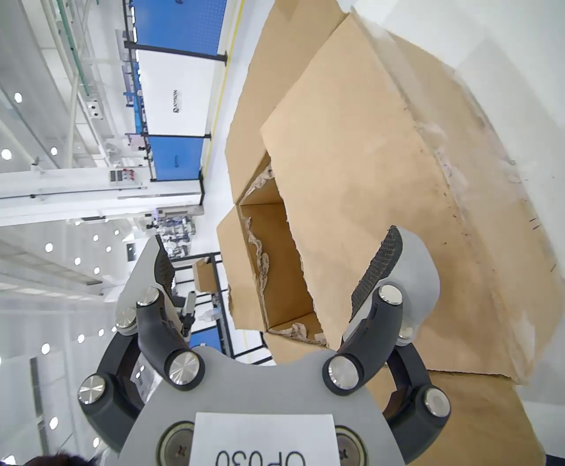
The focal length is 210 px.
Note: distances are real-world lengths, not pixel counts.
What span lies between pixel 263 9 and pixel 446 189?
2.38 metres

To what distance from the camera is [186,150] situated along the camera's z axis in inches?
146.77

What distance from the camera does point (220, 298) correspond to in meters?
1.32

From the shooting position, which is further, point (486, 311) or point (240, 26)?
point (240, 26)

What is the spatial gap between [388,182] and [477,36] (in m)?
0.21

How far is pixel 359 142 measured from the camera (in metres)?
0.15

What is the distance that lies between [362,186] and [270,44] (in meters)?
0.21

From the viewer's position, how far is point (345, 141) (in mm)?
162

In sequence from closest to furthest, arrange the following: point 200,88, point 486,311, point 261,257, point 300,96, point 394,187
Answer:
point 486,311 < point 394,187 < point 300,96 < point 261,257 < point 200,88

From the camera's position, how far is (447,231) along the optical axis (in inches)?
4.26

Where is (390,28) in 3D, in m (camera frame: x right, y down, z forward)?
(0.157, -0.261, 0.255)

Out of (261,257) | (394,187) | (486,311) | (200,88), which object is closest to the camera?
(486,311)

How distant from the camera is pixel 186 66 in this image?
2.52 meters

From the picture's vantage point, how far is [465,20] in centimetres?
18.2

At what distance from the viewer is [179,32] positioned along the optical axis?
7.099ft

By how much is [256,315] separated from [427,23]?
1.526 feet

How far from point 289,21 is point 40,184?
4.00 m

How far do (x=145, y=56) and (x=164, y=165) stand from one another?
187.5 cm

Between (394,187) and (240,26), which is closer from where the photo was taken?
(394,187)

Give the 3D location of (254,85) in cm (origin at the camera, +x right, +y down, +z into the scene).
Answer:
(-2.6, -18.9, 27.9)

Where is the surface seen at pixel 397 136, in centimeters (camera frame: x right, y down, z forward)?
(7.7, -5.5, 12.6)

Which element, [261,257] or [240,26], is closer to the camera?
[261,257]

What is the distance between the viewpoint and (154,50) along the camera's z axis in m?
2.23
